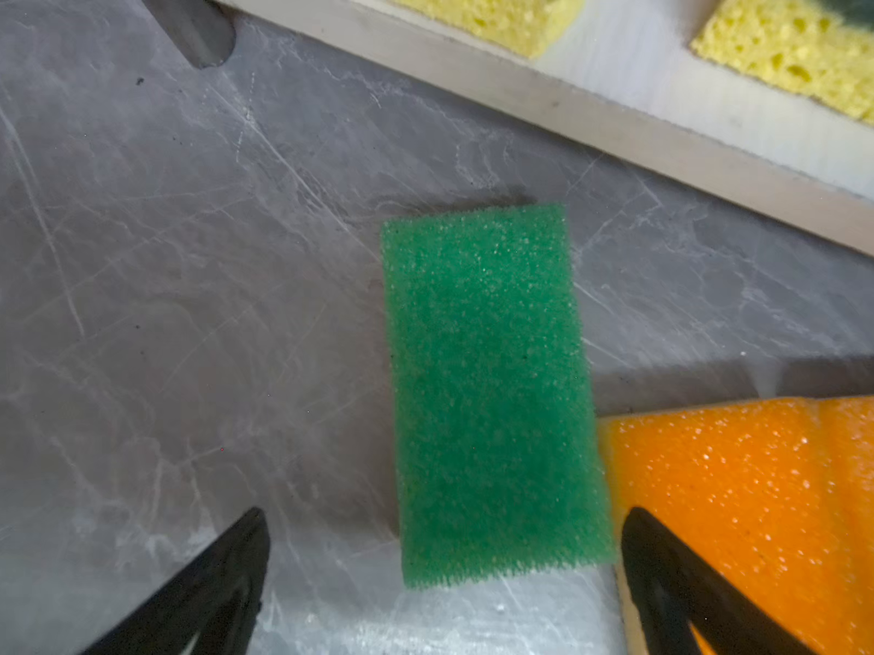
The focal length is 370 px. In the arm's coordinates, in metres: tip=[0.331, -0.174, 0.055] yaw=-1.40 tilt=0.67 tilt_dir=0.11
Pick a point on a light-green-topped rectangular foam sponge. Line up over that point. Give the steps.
Light-green-topped rectangular foam sponge: at (502, 487)
Where the gripper would land: (441, 508)
Offset right in the image ≈ 0.019 m
Offset up in the image ≈ 0.006 m
Image right, in the arm's axes = (cos(yaw), sin(yaw)) = (cos(-1.40), sin(-1.40)) = (0.170, -0.985)
Image up, in the arm's axes = (-sin(yaw), cos(yaw)) = (0.985, 0.170)
Move = offset right × image right + offset up × image up = 0.019 × (0.170, -0.985) + 0.006 × (0.985, 0.170) = (0.009, -0.018) m
Target = tip + move = (0.331, -0.174) + (0.009, -0.018) = (0.340, -0.192) m
Length of the move = √(0.009² + (-0.018)²) = 0.02012 m
Lined up before moving (within 0.02 m)? 0.02012 ≥ 0.02, so no
